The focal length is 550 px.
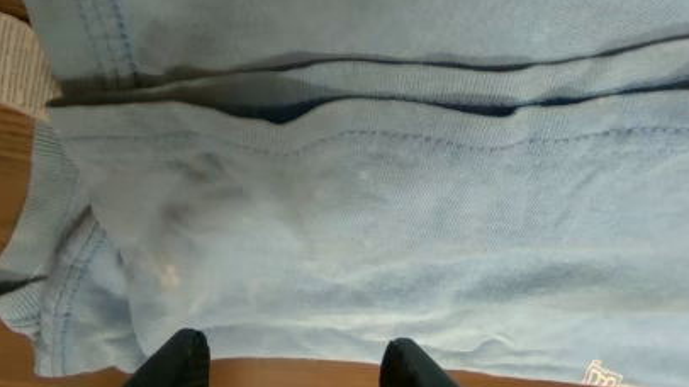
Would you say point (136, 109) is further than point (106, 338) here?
No

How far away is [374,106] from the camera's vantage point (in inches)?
6.06

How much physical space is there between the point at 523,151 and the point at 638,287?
0.09m

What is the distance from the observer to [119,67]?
139mm

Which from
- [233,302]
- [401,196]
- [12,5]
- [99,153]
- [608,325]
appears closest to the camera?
[12,5]

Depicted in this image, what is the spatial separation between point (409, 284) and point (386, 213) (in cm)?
4.0

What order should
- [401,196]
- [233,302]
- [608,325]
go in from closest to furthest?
1. [401,196]
2. [233,302]
3. [608,325]

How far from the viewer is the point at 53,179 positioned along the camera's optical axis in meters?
0.16

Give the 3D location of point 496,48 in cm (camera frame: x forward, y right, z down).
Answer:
(14.8, 4.0, -3.9)

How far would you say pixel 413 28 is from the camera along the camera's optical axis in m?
0.14

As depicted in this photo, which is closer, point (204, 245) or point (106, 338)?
point (204, 245)

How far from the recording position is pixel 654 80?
0.16 meters

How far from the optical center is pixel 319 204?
17.1 cm

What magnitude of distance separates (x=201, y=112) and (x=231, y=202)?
33 mm

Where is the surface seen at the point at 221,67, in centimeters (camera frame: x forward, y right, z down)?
(14.3, -3.3, -3.4)

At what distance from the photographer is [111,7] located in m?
0.13

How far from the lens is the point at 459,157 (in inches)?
6.63

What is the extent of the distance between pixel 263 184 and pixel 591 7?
0.10m

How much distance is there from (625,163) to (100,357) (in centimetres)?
19.7

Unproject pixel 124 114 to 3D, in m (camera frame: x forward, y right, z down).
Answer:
(0.145, -0.060, -0.021)

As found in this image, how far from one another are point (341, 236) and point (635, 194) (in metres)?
0.10

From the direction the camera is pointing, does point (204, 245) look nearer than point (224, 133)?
No

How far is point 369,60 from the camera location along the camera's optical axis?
0.482 ft
